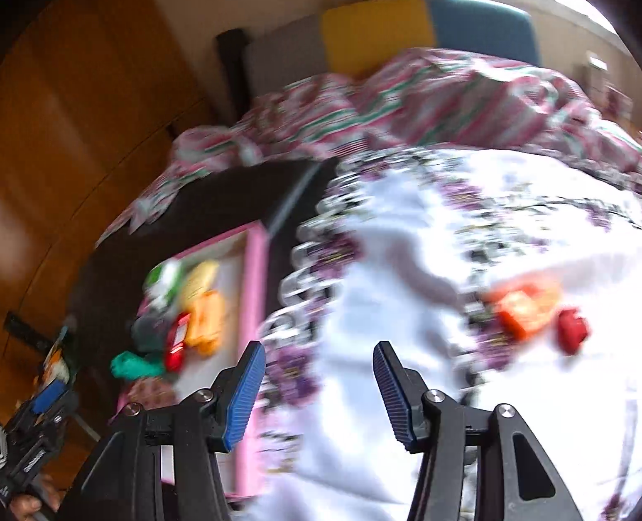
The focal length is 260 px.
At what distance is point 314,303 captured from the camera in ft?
0.833

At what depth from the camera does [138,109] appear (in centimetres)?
85.2

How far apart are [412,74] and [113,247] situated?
1007 mm

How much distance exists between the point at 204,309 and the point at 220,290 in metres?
0.046

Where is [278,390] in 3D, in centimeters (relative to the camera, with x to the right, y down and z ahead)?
(-3.8, 11.5, 20.3)

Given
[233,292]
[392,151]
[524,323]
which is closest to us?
[524,323]

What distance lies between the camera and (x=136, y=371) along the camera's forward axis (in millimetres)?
214

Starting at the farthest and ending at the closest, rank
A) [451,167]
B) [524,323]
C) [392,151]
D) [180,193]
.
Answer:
[180,193] → [392,151] → [451,167] → [524,323]

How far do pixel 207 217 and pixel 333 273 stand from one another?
0.318m

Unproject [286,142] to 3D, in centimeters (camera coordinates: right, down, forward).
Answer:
(-8.8, -31.0, 61.2)

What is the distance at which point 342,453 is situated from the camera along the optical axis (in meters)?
0.156

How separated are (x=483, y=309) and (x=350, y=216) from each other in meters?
0.193

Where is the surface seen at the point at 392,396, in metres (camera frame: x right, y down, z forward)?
(0.027, 0.050, 0.082)

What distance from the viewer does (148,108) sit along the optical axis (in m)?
0.897

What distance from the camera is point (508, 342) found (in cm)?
17.1

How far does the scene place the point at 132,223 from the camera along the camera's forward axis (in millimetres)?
588

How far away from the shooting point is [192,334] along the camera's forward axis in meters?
0.242

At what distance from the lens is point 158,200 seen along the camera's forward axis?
0.591 m

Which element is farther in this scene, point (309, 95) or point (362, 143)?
point (309, 95)

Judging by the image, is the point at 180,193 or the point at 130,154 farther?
the point at 130,154

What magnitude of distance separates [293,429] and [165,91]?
154.8 centimetres

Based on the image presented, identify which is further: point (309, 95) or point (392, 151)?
point (309, 95)

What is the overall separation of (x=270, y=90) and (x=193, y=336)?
102.1 centimetres
